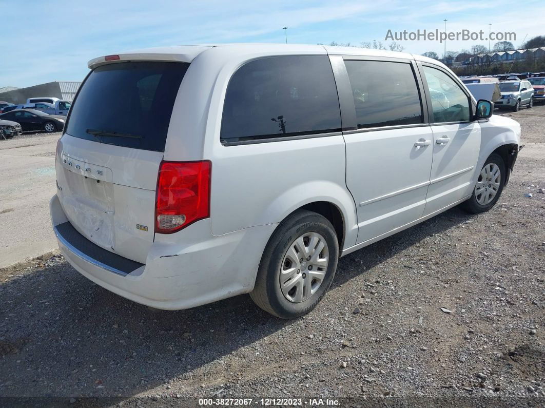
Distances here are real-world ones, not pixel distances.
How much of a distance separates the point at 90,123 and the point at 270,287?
179 cm

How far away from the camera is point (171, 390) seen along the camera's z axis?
2.59 m

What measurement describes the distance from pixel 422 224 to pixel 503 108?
21946mm

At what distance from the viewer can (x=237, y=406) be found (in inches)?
96.5

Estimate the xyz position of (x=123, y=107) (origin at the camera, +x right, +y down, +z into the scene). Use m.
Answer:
(-1.01, -0.66, 2.87)

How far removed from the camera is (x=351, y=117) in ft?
11.2

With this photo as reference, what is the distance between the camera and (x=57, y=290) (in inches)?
149

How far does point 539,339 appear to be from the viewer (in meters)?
2.94

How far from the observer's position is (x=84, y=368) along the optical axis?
109 inches

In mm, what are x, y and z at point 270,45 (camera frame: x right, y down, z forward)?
(-17, -1174, 3133)

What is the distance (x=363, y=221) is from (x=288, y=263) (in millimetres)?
871

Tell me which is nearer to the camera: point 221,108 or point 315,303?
point 221,108

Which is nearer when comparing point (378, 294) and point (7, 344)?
point (7, 344)

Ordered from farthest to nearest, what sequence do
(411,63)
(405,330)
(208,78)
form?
(411,63)
(405,330)
(208,78)

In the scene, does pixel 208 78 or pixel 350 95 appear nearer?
pixel 208 78

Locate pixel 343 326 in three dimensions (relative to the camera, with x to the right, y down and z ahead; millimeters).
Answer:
(539, 927, 3201)

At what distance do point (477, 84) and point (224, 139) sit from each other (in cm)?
1791

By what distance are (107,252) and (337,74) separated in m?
2.21

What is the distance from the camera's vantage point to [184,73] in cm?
265

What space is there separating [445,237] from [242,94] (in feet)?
10.4

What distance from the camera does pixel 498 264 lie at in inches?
162

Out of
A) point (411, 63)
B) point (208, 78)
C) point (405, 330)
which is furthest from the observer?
point (411, 63)

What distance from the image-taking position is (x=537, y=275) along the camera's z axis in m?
3.85
